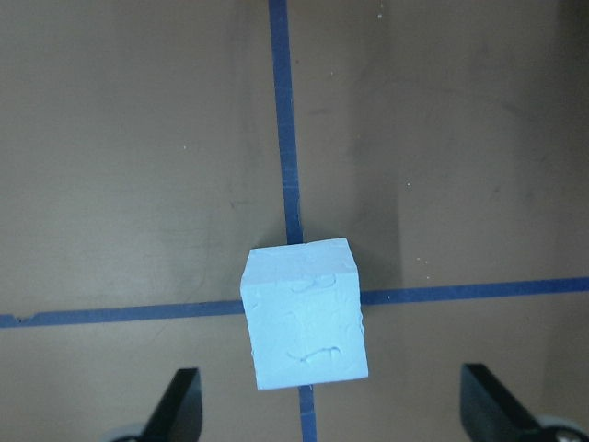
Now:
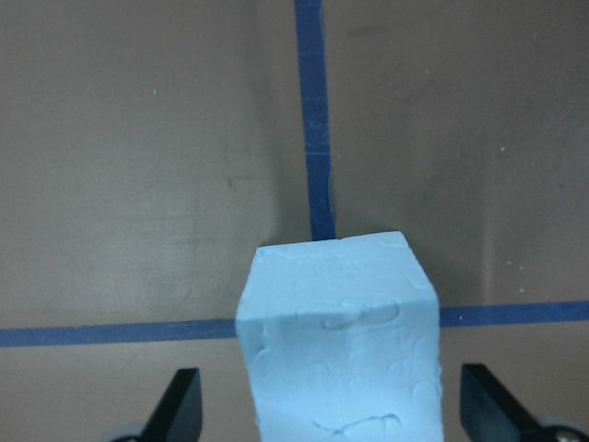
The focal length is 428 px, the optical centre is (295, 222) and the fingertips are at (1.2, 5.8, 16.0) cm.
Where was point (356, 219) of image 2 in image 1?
[317, 229]
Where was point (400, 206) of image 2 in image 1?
[345, 221]
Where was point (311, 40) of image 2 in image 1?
[286, 116]
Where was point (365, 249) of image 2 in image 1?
[321, 248]
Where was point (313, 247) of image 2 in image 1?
[288, 248]
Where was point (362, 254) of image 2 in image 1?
[318, 251]
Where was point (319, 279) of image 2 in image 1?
[290, 265]
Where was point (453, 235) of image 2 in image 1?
[380, 240]
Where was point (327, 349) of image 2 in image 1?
[294, 304]
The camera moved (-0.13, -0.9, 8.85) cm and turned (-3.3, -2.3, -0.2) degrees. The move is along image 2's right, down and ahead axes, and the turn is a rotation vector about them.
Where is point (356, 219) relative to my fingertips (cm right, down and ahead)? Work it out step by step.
Match in image 1: (317, 229)
Lens distortion: small
With the camera's turn undone = (317, 229) rotated by (3.3, 2.3, 0.2) degrees = (334, 204)
Parallax in x = 334 - 356 = -22 px
Pixels from centre = 334 - 295 = 39 px
Depth = (focal length · move right - pixels from centre · move ahead) / parallax = (428 · (-0.13) - 39 · 8.85) / (-22) = (-55.64 - 345.15) / (-22) = -400.79 / (-22) = 18.2 cm
Right of the camera = (x - centre x) · depth / focal length = (356 - 295) · 18.2 / 428 = 2.6 cm
Down from the camera = (y - centre y) · depth / focal length = (219 - 222) · 18.2 / 428 = -0.1 cm
From the fingertips = (right, down, depth) - fingertips = (2.6, -0.1, 18.2) - (1.2, 5.8, 16.0) = (1.4, -5.9, 2.2) cm
Is that point where the fingertips would close? no
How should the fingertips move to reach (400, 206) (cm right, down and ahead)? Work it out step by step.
Match in image 1: (345, 221)
Lens distortion: small
With the camera's turn undone = (345, 221) rotated by (3.3, 2.3, 0.2) degrees = (363, 196)
Parallax in x = 363 - 400 = -37 px
Pixels from centre = 363 - 295 = 68 px
Depth = (focal length · move right - pixels from centre · move ahead) / parallax = (428 · (-0.13) - 68 · 8.85) / (-37) = (-55.64 - 601.8) / (-37) = -657.44 / (-37) = 17.8 cm
Right of the camera = (x - centre x) · depth / focal length = (400 - 295) · 17.8 / 428 = 4.4 cm
Down from the camera = (y - centre y) · depth / focal length = (206 - 222) · 17.8 / 428 = -0.7 cm
From the fingertips = (right, down, depth) - fingertips = (4.4, -0.7, 17.8) - (1.2, 5.8, 16.0) = (3.2, -6.5, 1.8) cm
Is that point where the fingertips would close? no
